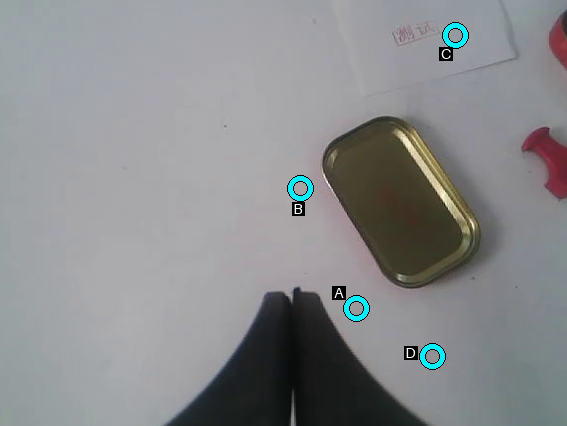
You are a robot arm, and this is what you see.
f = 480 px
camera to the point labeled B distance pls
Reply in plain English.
The camera is 39.2 cm from the point labeled B.
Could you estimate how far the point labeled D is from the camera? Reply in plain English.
It's about 35.9 cm away.
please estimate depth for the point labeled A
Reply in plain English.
Somewhere near 36.8 cm.
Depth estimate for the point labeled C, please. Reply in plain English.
The point labeled C sits about 42.0 cm away.
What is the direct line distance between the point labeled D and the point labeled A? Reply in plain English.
They're about 6.4 cm apart.
